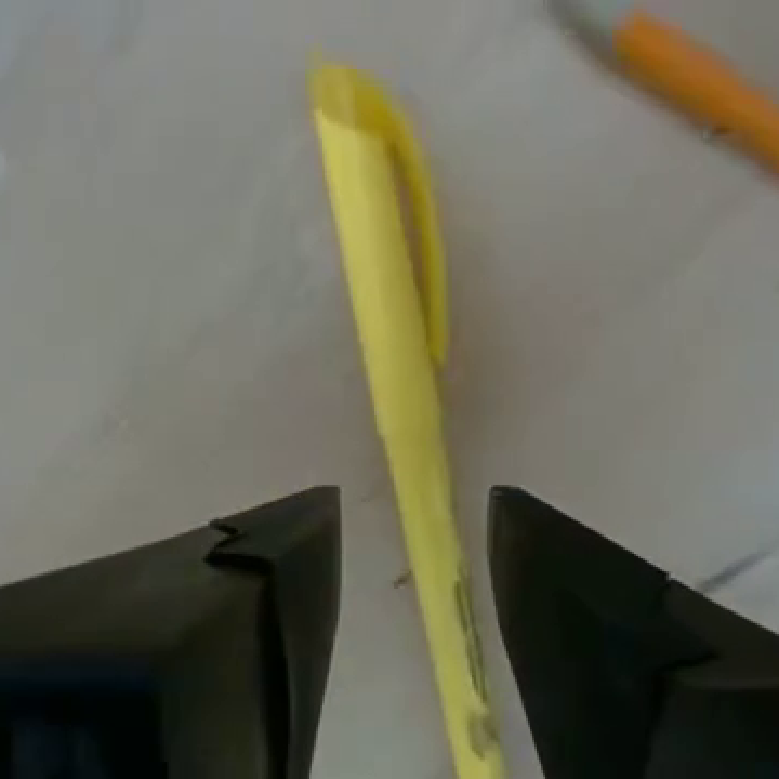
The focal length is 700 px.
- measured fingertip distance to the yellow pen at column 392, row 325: 4 centimetres
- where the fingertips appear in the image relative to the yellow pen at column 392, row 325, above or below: below
